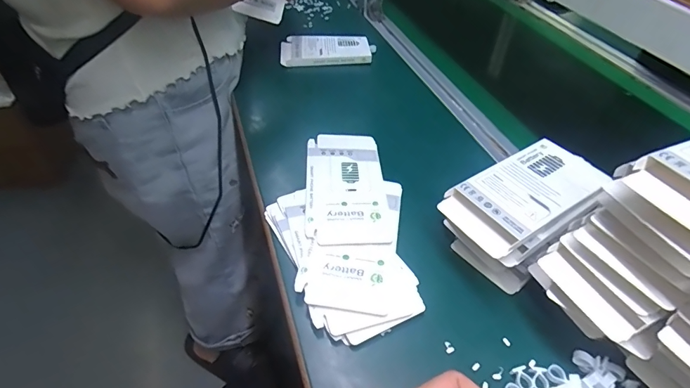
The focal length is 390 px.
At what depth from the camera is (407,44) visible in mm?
758

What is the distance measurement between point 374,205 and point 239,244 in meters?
0.404

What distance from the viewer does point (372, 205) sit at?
425 millimetres

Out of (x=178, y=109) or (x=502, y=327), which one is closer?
(x=502, y=327)

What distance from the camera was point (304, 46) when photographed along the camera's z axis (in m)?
0.666

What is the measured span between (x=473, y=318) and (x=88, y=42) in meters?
0.581

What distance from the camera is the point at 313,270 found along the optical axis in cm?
37.2

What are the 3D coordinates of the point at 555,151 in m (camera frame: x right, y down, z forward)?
(0.217, -0.044, 0.405)

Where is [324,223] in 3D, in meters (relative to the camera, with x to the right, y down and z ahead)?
(-0.022, 0.030, 0.407)

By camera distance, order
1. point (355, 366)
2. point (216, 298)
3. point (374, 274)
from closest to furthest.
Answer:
point (355, 366) → point (374, 274) → point (216, 298)

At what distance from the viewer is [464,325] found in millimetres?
351

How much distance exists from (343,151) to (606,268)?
300mm

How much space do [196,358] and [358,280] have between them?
813mm

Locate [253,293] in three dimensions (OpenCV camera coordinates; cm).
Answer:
(-19.7, 21.4, 84.4)

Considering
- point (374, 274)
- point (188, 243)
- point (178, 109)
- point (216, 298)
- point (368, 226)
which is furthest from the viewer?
point (216, 298)

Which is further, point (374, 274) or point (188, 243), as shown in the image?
point (188, 243)

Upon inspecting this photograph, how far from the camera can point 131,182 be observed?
62.2cm

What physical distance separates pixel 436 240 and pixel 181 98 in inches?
15.53

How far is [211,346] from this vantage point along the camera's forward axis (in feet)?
3.088

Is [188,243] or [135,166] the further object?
[188,243]

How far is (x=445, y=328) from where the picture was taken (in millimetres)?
347

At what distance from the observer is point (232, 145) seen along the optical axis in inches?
25.08

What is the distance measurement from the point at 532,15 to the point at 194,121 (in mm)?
701
